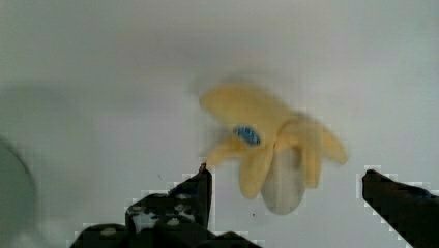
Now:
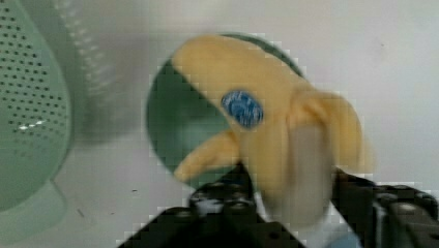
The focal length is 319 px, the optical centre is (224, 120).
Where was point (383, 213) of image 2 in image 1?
on the gripper
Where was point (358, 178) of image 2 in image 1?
on the gripper
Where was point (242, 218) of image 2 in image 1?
on the gripper
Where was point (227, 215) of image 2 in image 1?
on the gripper
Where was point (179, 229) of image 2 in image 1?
on the gripper
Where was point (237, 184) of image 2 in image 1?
on the gripper
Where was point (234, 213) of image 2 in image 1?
on the gripper
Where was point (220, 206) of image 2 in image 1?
on the gripper
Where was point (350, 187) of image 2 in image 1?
on the gripper
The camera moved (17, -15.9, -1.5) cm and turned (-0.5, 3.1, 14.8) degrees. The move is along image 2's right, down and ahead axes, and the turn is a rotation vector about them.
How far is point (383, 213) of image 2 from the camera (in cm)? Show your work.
Match in image 1: it moves with the camera, so can't triangulate
Depth ~ 11.7 cm
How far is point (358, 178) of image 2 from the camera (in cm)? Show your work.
Match in image 1: it moves with the camera, so can't triangulate
Depth ~ 14.5 cm
